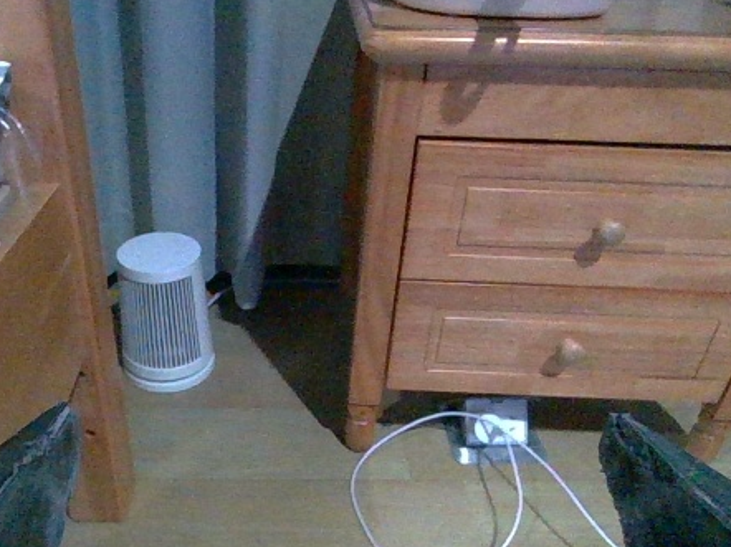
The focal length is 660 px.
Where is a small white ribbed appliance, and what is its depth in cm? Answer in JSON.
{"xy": [164, 311], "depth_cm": 89.3}
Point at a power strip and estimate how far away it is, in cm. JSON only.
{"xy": [495, 427], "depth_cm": 83.6}
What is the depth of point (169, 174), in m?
0.96
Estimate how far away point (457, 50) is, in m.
0.55
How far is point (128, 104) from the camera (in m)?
0.93
